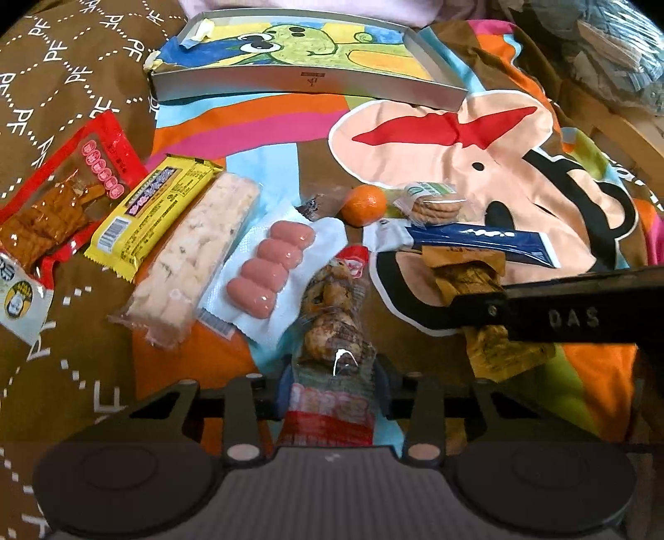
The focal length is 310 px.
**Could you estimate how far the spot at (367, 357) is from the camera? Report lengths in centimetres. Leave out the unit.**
14.4

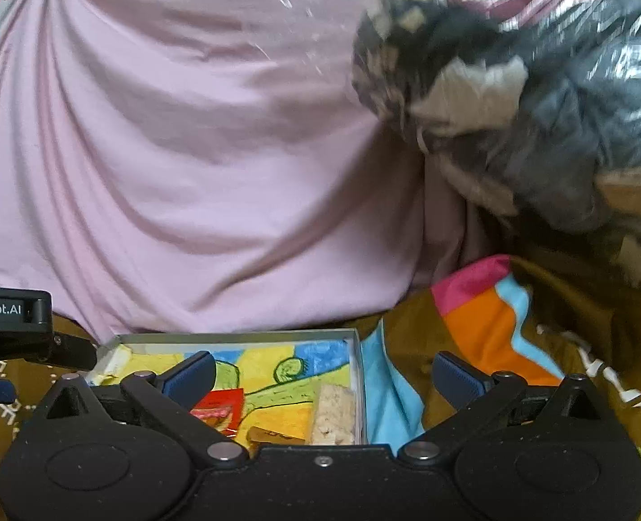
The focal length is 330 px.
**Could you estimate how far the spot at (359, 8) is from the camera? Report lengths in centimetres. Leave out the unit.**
34.2

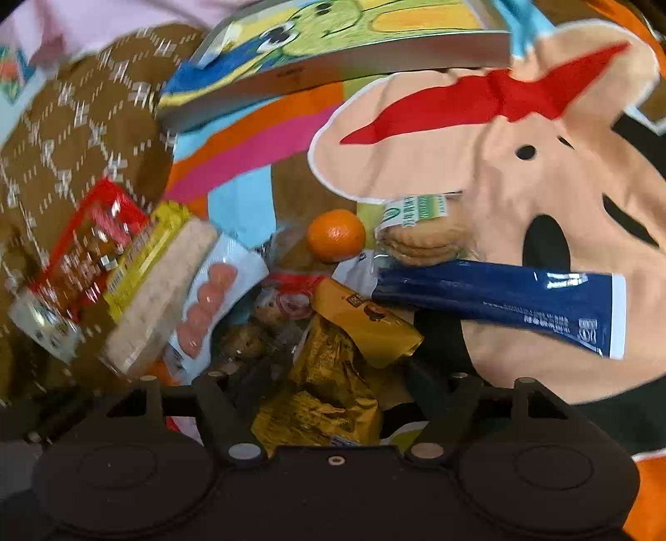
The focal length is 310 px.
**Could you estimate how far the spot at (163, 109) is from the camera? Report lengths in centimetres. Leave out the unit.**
25.7

